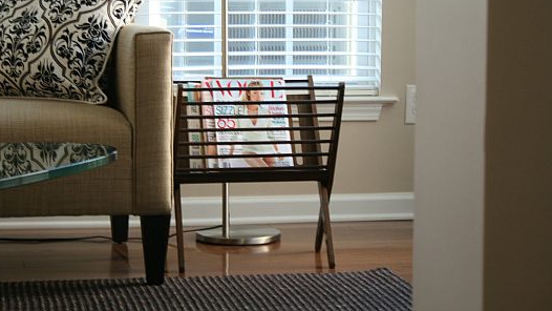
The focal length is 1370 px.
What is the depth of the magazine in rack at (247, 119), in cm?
419.7
